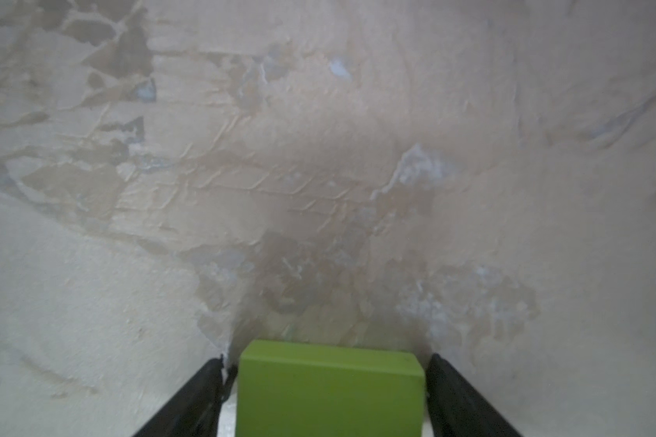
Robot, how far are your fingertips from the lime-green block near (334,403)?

1.3 cm, roughly.

